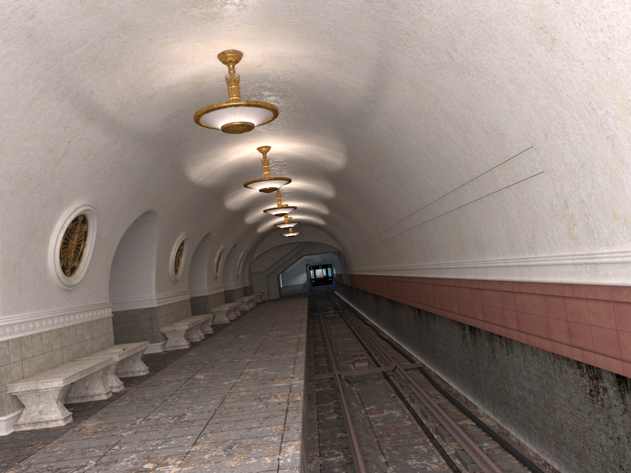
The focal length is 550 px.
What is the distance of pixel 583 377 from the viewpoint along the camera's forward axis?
4.88m

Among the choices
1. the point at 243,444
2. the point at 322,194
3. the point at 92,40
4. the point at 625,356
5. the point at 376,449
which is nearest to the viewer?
the point at 625,356

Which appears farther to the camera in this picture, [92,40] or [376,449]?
[376,449]

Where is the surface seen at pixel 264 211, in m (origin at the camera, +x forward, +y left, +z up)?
(15.97, 1.50, 0.73)

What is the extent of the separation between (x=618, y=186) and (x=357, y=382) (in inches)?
349

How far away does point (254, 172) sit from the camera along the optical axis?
44.7ft

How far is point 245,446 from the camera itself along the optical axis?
4.38 m

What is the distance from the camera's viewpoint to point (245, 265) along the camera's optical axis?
97.4 feet

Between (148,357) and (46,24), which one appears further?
(148,357)

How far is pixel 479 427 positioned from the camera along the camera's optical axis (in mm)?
7387

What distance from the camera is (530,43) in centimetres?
389

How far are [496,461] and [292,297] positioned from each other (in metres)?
26.1

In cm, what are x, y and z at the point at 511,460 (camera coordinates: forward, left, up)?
(610, -219, -251)

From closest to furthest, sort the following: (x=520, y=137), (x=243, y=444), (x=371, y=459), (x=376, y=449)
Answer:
(x=243, y=444) < (x=520, y=137) < (x=371, y=459) < (x=376, y=449)

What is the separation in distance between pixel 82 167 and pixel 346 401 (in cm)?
565

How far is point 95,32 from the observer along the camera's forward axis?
5.08 metres

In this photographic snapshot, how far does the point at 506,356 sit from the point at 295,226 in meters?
24.1

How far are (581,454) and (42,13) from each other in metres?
6.11

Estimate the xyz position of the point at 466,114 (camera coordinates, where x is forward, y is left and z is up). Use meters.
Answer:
(5.55, -1.54, 1.24)

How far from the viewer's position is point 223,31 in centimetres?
590

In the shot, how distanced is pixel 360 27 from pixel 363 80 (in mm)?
1324

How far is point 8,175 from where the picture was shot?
18.4 ft
